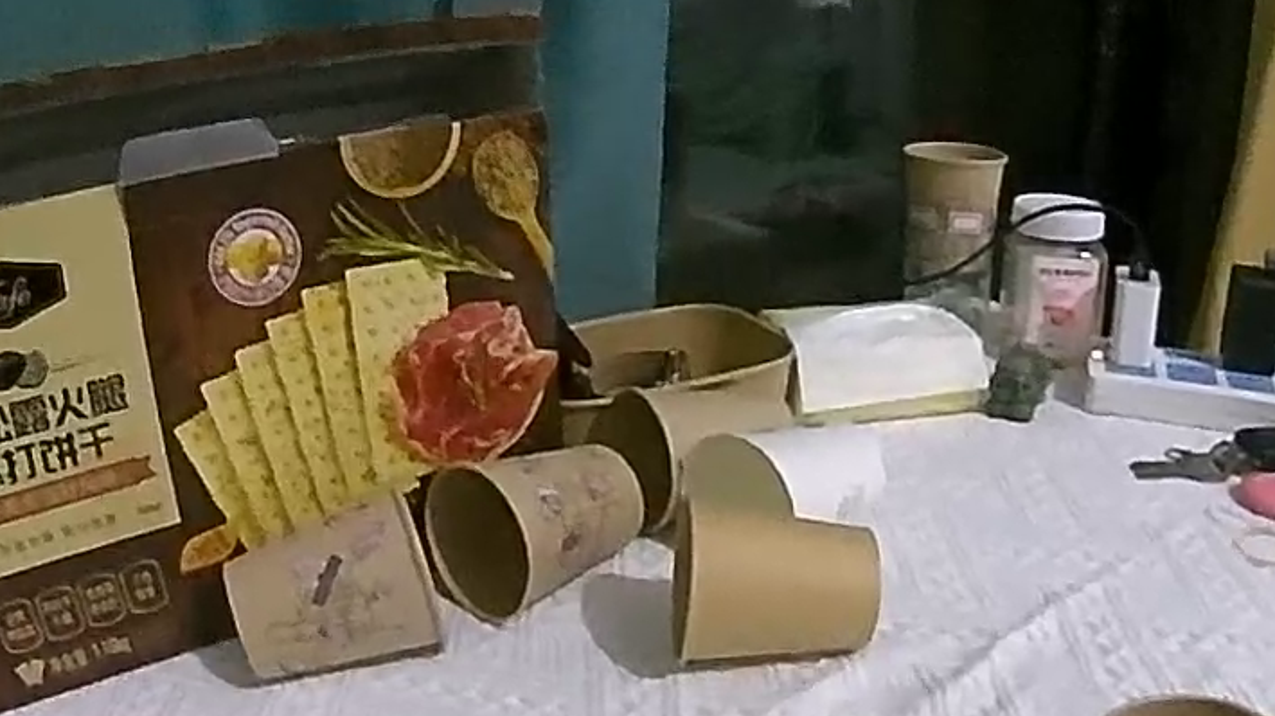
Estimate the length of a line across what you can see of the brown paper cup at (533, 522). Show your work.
Physical size ~ 6.1 cm
Endpoints: (521, 456), (548, 594)
Apparent size = sqrt((548 - 521)**2 + (594 - 456)**2) = 141 px
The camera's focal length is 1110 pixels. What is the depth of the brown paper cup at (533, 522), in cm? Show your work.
Depth = focal length * physical size / apparent size = 1110 * 6.1 / 141 = 48.0 cm
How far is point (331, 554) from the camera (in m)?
0.424
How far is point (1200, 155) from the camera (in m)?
1.081
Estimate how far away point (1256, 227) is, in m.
1.028
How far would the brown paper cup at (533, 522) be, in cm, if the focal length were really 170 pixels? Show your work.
Depth = focal length * physical size / apparent size = 170 * 6.1 / 141 = 7.4 cm
